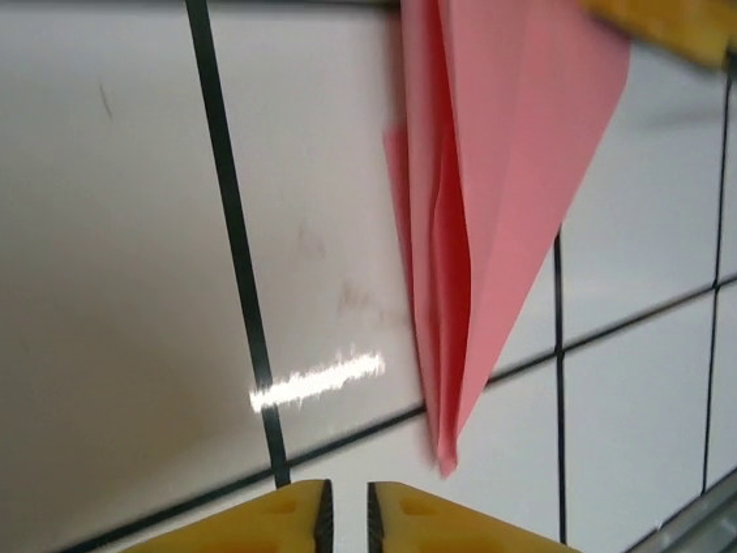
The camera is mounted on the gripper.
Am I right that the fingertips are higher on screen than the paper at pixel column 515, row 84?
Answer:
no
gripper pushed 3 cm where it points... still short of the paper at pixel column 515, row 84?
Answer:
yes
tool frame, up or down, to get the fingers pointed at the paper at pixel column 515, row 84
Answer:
up
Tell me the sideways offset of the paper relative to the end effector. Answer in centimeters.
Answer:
right 4.5 cm
